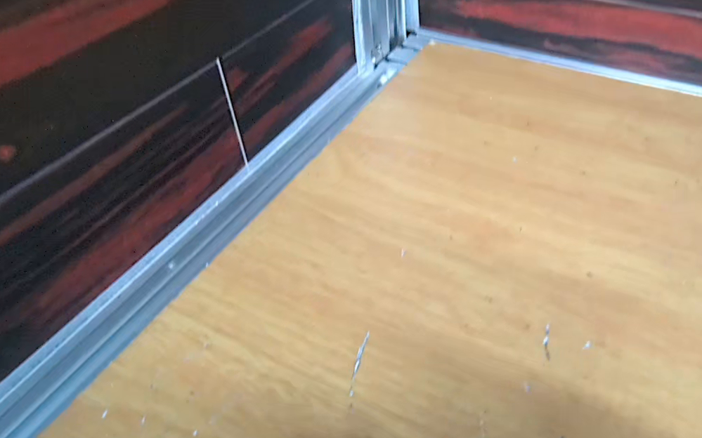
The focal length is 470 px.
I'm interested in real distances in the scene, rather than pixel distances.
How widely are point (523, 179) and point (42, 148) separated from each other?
0.270m

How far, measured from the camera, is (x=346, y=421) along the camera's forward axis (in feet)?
0.637

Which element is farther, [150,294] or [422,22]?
[422,22]

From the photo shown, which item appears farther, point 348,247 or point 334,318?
point 348,247

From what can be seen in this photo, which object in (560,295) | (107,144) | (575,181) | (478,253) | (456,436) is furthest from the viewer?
(107,144)

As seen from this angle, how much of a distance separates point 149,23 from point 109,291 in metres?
0.149

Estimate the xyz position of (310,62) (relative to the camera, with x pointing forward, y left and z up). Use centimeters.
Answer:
(42.7, 3.1, 12.7)

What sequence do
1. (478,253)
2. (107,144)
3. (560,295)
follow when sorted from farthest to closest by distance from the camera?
(107,144) → (478,253) → (560,295)

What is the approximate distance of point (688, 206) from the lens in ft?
0.838

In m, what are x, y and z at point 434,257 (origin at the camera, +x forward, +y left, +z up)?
(0.253, -0.047, -0.020)

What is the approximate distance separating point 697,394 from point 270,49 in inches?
13.80

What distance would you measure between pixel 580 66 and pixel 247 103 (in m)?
0.278

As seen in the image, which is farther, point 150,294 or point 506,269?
point 150,294

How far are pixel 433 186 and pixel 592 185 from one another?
0.099m

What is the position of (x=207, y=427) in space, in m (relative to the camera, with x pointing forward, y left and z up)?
(0.204, 0.058, -0.082)

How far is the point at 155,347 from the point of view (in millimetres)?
237

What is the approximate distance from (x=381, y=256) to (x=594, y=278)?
0.113m

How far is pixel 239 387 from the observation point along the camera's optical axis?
21.4 centimetres

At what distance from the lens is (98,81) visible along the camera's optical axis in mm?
293

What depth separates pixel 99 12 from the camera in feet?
0.929

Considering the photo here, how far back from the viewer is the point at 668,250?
0.234 m

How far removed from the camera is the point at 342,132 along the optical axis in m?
0.353

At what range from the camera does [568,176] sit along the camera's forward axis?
0.941 ft
